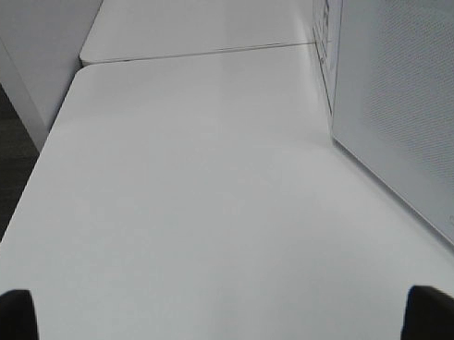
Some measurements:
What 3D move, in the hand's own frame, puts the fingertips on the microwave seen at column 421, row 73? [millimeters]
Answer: 161 millimetres right, 39 millimetres up, 269 millimetres forward
